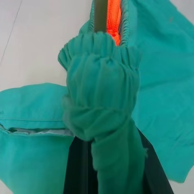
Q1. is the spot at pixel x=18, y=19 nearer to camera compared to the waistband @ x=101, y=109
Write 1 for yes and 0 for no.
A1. 0

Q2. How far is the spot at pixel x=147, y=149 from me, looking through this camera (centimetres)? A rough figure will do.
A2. Maybe 7 centimetres.

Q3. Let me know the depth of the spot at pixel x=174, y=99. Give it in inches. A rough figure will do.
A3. Maybe 8 inches.

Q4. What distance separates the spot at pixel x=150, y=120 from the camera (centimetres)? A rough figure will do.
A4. The spot at pixel x=150, y=120 sits about 19 centimetres away.

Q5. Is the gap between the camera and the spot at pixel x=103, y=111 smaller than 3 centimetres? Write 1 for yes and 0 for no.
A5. 0

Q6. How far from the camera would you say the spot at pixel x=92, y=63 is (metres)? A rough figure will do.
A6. I'd estimate 0.06 metres.

